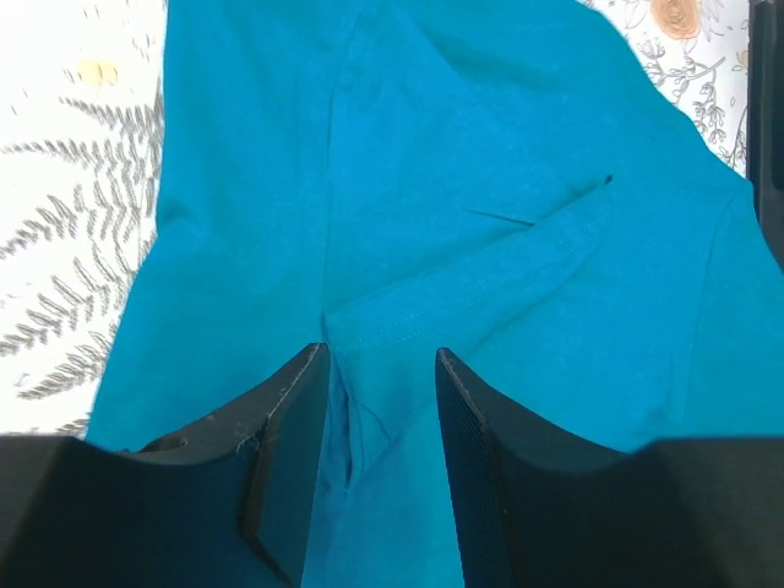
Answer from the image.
Give the lateral move that would center the gripper on the teal cloth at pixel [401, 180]. [cm]
Answer: 0.9 centimetres to the right
Estimate the camera's range to the teal cloth. [cm]
Answer: 21.5 centimetres
